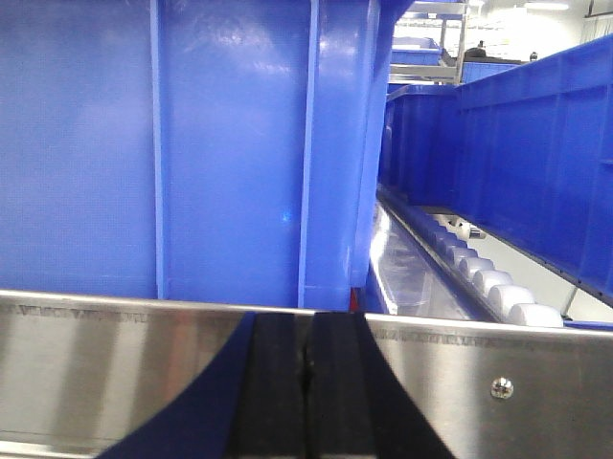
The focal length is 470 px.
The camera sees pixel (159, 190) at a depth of 22.3 cm.
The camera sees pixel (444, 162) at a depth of 66.0 cm.
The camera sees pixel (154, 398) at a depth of 21.8 cm.
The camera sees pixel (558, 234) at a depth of 37.4 cm.
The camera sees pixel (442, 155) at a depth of 66.9 cm.
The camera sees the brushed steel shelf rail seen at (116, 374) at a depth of 22.0 cm.
